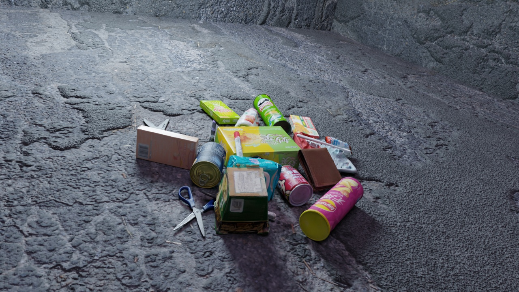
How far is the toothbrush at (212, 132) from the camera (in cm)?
119.2
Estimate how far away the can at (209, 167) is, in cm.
93.5
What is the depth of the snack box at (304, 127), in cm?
130.3
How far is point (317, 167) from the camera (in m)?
0.995
